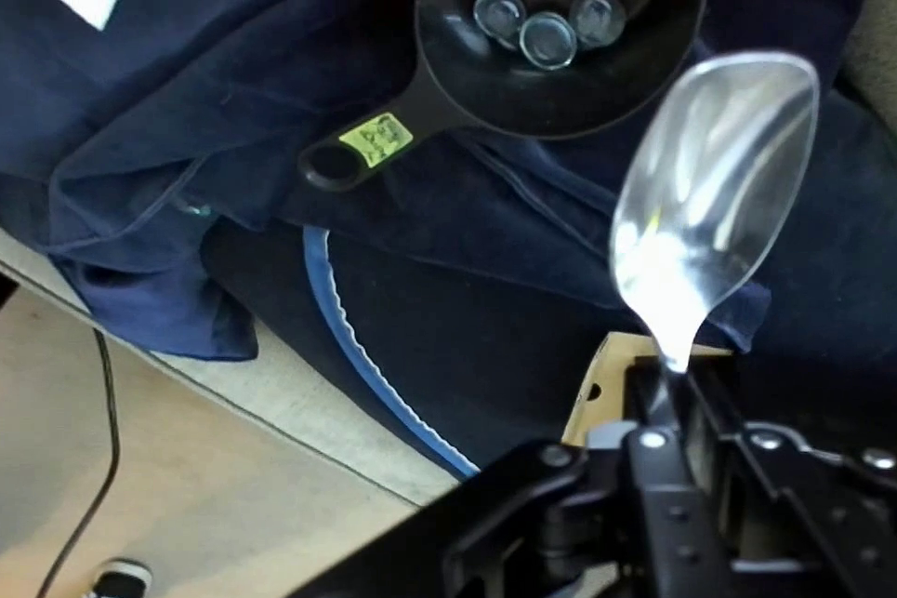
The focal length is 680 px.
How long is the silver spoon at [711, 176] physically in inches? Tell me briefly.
Approximately 2.5 inches.

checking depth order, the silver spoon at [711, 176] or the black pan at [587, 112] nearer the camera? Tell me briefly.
The silver spoon, I think.

